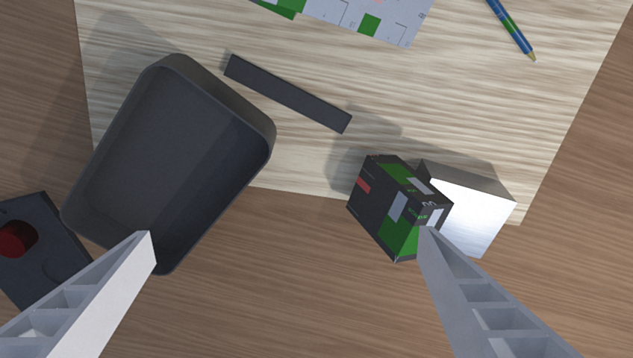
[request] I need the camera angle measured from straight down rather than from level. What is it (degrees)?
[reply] Approx. 29 deg.
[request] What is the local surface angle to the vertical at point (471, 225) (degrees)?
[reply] Approx. 90 deg.
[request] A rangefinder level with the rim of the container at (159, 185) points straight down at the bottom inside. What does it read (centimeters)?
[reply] Approx. 4.0 cm.
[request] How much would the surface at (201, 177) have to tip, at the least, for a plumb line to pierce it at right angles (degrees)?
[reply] Approx. 0 deg.
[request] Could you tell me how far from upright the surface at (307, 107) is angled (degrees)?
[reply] Approx. 90 deg.
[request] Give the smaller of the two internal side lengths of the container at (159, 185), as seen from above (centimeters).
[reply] Approx. 11.9 cm.
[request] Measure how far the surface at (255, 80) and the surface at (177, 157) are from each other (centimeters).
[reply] Approx. 11.6 cm.
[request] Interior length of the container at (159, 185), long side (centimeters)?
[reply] Approx. 20.3 cm.
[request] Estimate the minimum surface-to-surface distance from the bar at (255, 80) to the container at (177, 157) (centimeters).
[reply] Approx. 0.7 cm.
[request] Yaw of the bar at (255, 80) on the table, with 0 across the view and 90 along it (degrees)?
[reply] Approx. 28 deg.
